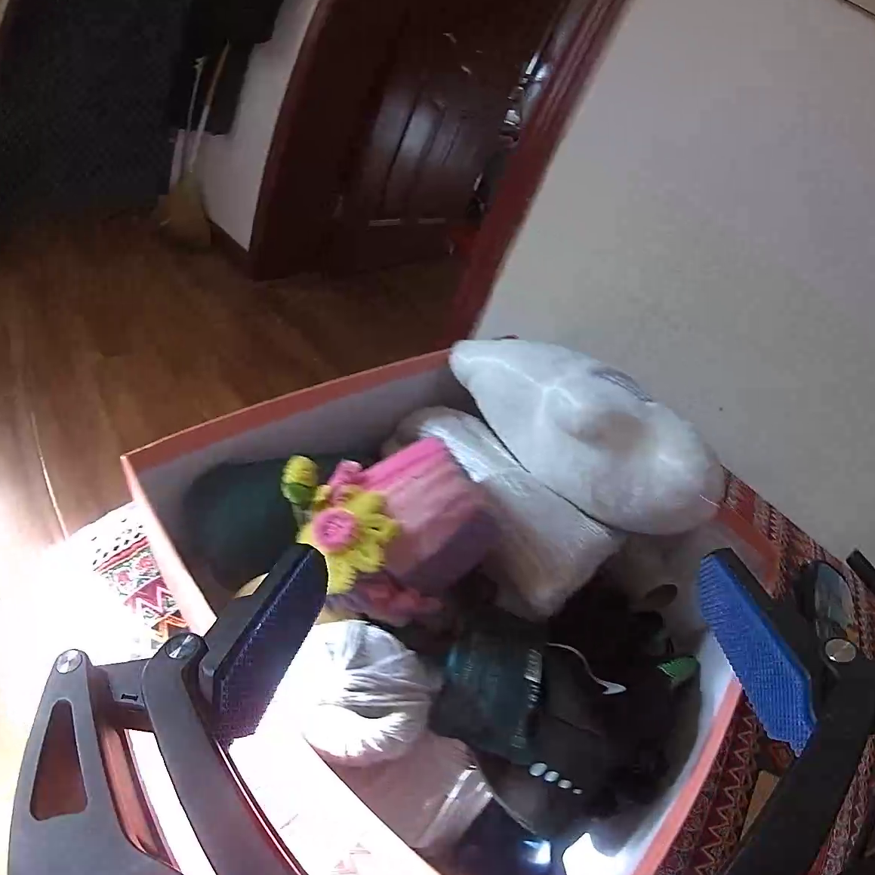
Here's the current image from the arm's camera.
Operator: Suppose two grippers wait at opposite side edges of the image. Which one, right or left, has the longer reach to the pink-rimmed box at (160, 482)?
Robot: right
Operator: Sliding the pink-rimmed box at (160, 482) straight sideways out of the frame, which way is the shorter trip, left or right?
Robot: left
